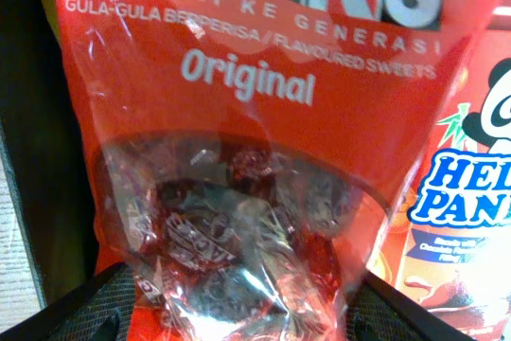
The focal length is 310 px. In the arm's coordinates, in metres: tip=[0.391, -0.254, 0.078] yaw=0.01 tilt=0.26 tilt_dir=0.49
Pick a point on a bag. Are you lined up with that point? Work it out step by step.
Bag: pixel (256, 103)
Going straight down, the gripper lands at: (231, 279)
Error right in the picture ≈ 0.004 m
Error up in the picture ≈ 0.055 m
Picture right, in the arm's axes = (cos(yaw), sin(yaw)) = (cos(0.01), sin(0.01)) = (1.000, 0.010)
Picture up, in the arm's axes = (-sin(yaw), cos(yaw)) = (-0.010, 1.000)
Move = error right · picture right + error up · picture up = 0.004 · (1.000, 0.010) + 0.055 · (-0.010, 1.000) = (0.003, 0.055) m
Target = tip + move = (0.391, -0.254) + (0.003, 0.055) = (0.394, -0.199) m
Distance to move = √(0.003² + 0.055²) = 0.055 m
Lined up (within 0.02 m)? 0.055 ≥ 0.02, so no
